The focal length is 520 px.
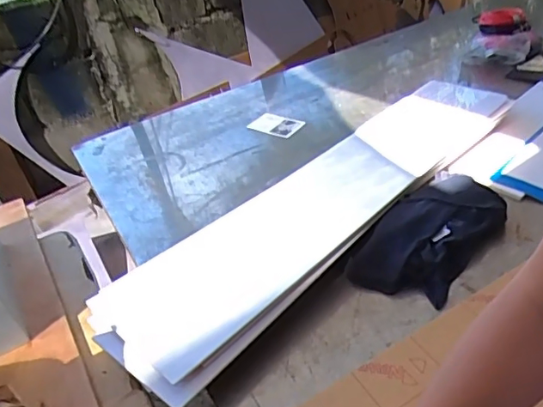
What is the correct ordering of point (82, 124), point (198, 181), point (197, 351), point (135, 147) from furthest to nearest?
point (82, 124) → point (135, 147) → point (198, 181) → point (197, 351)

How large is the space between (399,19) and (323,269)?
7.135ft

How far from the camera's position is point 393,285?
81.9 cm

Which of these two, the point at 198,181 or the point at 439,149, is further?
the point at 198,181

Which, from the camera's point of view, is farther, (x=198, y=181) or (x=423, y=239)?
(x=198, y=181)

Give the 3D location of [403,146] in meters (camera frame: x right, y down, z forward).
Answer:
(0.291, -0.126, 1.112)

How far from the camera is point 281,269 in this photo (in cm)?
91.4

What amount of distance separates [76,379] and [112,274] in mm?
1571

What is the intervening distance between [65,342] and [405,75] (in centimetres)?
110.2

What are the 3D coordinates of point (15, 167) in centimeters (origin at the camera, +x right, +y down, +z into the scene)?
(-102.4, -15.0, 225.5)

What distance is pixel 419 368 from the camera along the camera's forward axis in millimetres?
676

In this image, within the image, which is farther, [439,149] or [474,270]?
[439,149]

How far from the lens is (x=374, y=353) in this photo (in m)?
0.732

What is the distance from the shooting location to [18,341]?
872 mm

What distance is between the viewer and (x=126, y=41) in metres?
2.393

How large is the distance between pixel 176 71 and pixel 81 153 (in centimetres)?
116.6

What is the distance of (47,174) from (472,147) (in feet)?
6.055

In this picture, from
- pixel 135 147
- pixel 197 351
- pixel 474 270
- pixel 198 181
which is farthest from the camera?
pixel 135 147

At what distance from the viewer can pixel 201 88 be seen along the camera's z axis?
260.1cm

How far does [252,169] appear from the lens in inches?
48.60

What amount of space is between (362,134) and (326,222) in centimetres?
28.9

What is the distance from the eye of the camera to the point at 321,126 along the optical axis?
133.2cm

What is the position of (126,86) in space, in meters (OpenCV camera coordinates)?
(-0.640, -0.528, 2.422)
